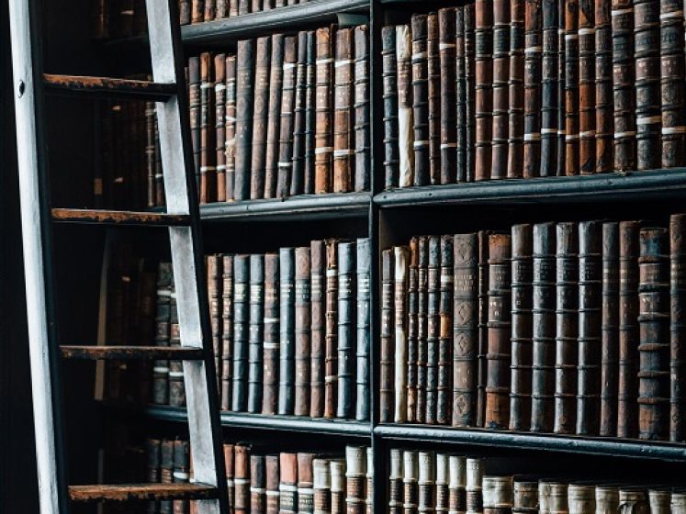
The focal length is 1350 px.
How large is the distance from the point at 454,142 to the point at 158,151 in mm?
791

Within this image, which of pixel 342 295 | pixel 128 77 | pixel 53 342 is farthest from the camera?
pixel 128 77

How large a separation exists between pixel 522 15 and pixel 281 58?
0.57 m

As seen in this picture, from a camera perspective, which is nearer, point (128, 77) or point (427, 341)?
point (427, 341)

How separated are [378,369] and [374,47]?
60 cm

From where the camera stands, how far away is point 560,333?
88.0 inches

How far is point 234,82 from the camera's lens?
279 cm

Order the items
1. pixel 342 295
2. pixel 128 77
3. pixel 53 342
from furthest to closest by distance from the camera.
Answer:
pixel 128 77, pixel 342 295, pixel 53 342

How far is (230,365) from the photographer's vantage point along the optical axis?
9.07ft

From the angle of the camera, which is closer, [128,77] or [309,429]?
[309,429]

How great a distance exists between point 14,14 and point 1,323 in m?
0.86

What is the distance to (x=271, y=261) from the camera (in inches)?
106

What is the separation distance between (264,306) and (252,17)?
58 centimetres

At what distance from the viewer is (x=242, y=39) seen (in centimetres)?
288

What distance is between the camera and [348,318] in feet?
8.40

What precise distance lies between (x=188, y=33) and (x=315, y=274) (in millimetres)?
617

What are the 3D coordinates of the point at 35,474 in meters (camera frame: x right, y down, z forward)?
(-0.67, 0.48, 2.95)

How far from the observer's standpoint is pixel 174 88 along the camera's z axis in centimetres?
234

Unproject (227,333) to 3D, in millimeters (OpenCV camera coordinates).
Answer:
(-238, 158, 2771)

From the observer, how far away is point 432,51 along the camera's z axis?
8.00 feet

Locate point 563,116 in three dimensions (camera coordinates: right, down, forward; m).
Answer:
(0.37, -0.24, 2.26)

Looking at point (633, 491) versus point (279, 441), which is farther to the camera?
point (279, 441)

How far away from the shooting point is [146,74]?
3.00m
